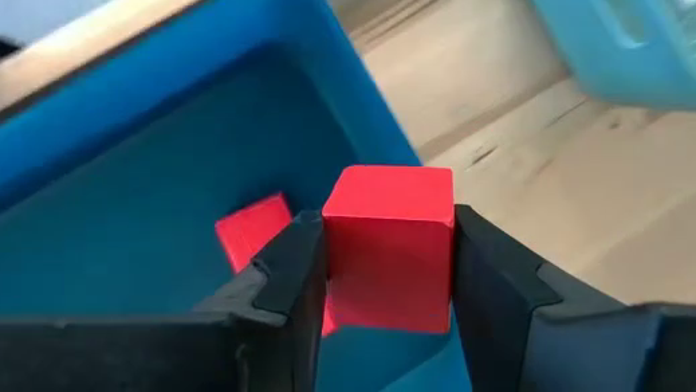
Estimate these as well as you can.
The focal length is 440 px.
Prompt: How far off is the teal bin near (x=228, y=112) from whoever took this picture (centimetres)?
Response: 20.3 centimetres

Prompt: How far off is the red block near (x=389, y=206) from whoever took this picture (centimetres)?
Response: 9.4 centimetres

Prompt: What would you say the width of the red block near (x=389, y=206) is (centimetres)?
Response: 2.6 centimetres

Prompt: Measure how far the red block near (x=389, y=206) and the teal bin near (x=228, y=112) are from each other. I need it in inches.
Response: 5.1 inches

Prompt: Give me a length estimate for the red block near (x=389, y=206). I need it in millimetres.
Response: 38 millimetres

